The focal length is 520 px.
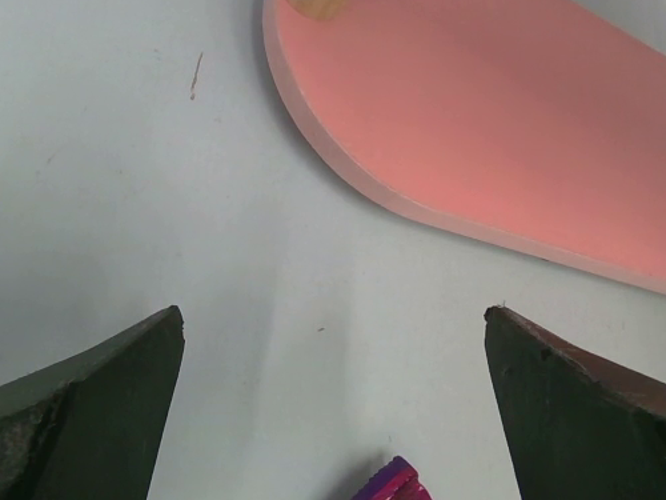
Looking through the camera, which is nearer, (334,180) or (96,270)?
(96,270)

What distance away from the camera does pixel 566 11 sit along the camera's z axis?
327 millimetres

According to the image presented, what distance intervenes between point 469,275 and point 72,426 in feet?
0.69

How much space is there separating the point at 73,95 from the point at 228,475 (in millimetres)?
154

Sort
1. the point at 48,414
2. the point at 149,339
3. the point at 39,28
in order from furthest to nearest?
the point at 39,28 → the point at 149,339 → the point at 48,414

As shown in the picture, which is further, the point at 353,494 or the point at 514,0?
the point at 514,0

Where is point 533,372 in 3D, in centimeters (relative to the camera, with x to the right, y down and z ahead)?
(4.4, 2.7, 11.2)

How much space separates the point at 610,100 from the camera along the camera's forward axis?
1.050 feet

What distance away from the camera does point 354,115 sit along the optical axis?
0.737ft

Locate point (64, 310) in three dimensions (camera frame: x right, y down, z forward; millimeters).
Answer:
(-92, 21, 177)

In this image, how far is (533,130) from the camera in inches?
10.88

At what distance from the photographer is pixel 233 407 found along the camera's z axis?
0.19 meters

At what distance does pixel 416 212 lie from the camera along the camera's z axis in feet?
0.78

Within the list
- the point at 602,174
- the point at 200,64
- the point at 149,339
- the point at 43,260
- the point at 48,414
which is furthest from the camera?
the point at 602,174

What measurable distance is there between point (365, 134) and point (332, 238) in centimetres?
4.8

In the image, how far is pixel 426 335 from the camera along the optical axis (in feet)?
0.79

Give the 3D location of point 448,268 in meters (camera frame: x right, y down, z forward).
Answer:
(0.057, 0.009, 0.259)

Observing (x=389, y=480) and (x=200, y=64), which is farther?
(x=200, y=64)

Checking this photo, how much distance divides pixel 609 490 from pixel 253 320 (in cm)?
14.6

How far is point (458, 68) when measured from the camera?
26.3 cm

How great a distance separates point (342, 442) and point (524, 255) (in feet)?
0.49

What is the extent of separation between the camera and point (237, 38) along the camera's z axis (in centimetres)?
24.2

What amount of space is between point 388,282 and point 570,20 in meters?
0.22
